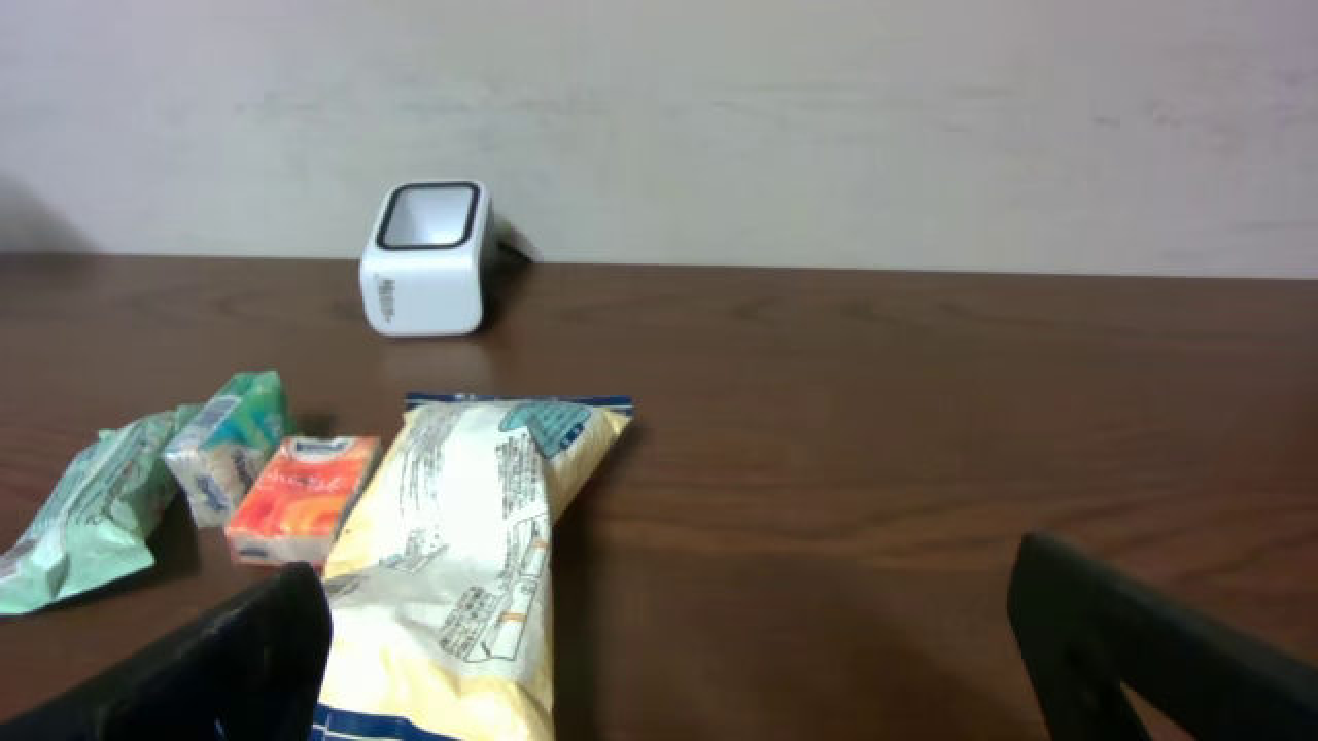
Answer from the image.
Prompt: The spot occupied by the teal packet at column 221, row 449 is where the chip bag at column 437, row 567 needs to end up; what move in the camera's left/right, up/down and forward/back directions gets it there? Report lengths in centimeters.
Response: left: 12.5, up: 3.9 and forward: 5.9

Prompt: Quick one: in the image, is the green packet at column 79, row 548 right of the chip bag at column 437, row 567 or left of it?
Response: left

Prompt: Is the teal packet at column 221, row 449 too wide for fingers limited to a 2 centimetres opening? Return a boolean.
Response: true

